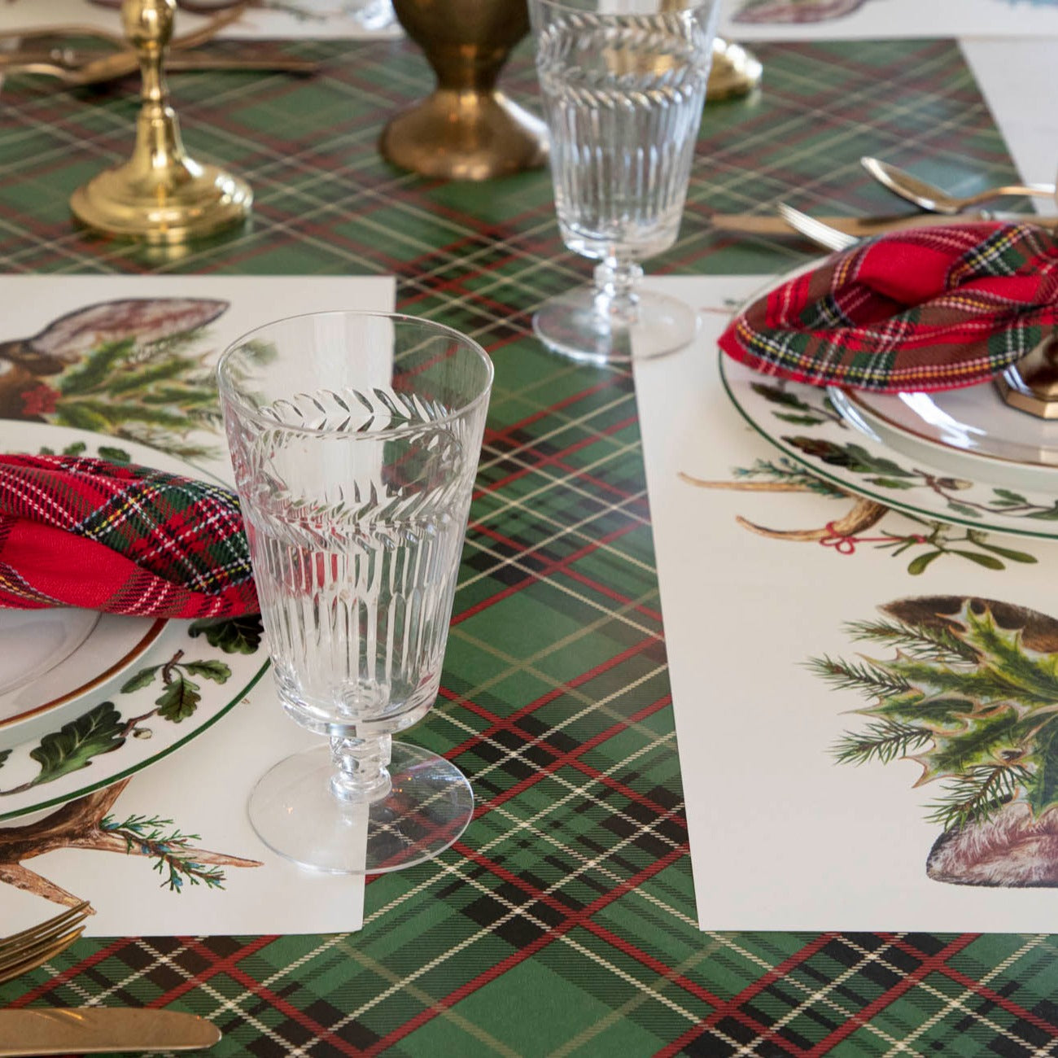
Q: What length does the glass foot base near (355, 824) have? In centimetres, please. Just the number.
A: 7.1
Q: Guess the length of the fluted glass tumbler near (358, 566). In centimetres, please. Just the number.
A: 17.1
